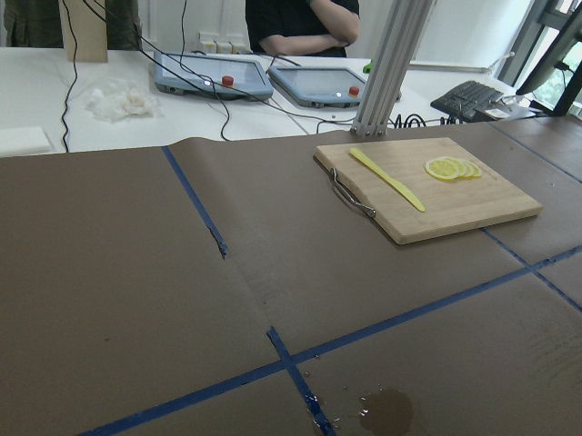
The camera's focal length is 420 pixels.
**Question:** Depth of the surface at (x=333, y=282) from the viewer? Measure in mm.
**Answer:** 494 millimeters.

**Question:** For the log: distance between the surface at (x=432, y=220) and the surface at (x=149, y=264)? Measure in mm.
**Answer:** Estimated: 391 millimeters.

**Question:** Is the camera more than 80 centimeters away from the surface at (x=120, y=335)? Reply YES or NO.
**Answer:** NO

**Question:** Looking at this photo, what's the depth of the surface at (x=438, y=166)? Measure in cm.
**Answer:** Somewhere near 73.4 centimeters.

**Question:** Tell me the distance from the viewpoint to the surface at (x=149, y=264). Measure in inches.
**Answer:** Estimated at 18.0 inches.

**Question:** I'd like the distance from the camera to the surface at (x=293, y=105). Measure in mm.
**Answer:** It's roughly 1135 millimeters from the lens.

